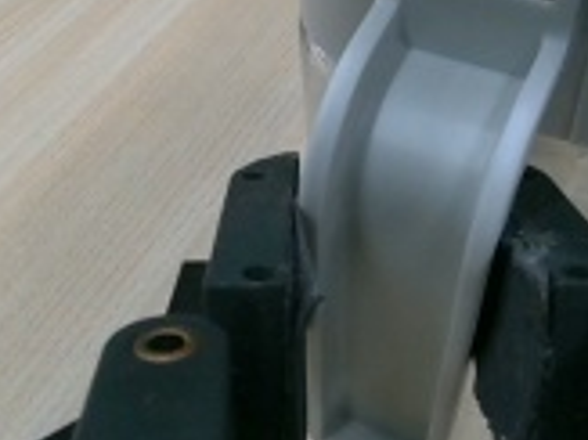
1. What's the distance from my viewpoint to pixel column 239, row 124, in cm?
20.5 cm.
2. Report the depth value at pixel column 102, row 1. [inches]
9.4 in.
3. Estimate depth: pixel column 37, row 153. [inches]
7.9 in.
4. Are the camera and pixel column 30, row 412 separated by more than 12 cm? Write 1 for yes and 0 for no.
1
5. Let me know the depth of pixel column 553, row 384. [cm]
7.5 cm.
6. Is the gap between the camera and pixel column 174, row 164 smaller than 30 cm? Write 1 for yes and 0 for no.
1
